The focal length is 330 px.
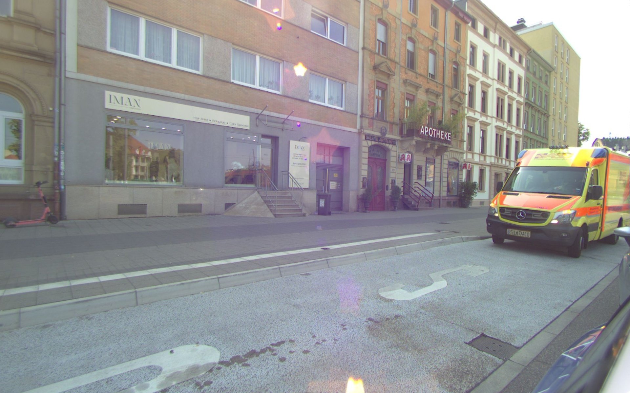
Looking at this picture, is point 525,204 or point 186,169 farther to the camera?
point 186,169

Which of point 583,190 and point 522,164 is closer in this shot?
point 583,190

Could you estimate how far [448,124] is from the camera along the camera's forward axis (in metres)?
22.9

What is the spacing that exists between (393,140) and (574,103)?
45548 millimetres

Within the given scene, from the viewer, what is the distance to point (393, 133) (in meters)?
20.5

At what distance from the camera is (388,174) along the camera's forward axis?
67.6ft

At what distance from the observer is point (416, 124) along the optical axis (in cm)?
2074

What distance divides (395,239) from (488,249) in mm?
2203

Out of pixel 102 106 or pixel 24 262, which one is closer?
pixel 24 262

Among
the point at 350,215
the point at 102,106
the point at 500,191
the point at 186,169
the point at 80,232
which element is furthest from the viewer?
the point at 350,215

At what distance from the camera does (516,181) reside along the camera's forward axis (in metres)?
9.90

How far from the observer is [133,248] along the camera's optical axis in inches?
259

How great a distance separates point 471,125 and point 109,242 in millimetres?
29273

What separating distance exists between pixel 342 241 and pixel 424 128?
1597cm

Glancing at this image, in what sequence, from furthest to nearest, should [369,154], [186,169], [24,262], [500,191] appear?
[369,154] > [186,169] > [500,191] > [24,262]

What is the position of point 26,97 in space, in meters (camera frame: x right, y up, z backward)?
(-8.51, 2.75, -9.73)

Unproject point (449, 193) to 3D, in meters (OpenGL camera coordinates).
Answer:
(10.78, -0.02, -25.36)

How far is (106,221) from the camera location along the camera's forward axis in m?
10.2

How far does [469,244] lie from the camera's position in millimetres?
8237

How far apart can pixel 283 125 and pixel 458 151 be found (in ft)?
55.5

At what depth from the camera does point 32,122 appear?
9829 millimetres

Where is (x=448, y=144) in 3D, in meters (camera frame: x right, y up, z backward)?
(9.96, 3.37, -23.54)

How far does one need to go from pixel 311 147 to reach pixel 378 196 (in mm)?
6149
